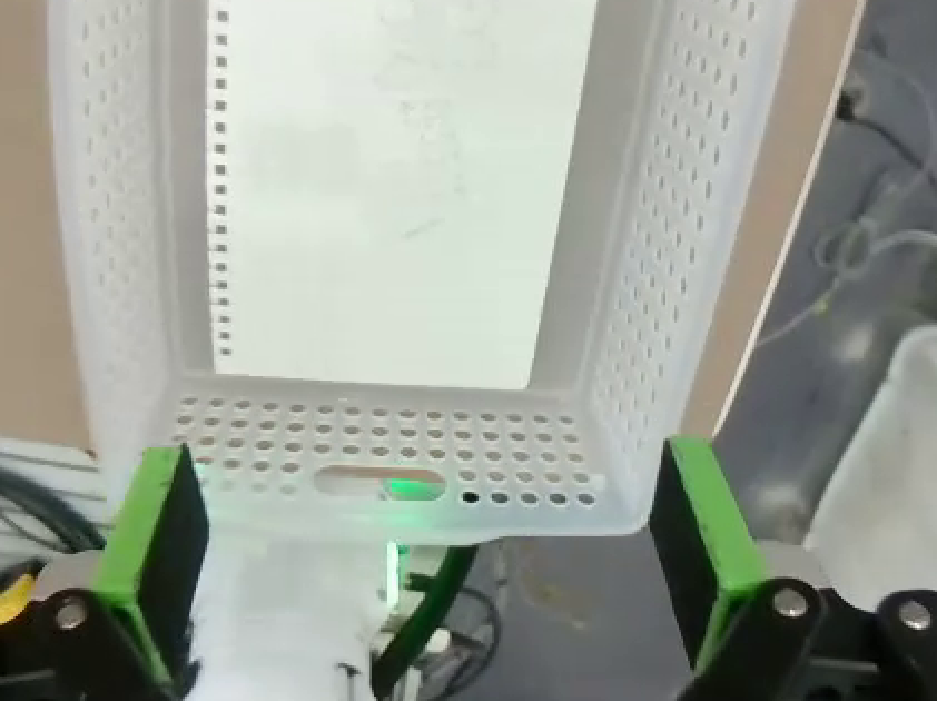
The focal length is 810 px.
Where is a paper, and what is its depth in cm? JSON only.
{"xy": [397, 38], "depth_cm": 28.5}
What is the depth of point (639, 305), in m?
0.31
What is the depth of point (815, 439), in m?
1.60
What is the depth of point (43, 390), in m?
0.34
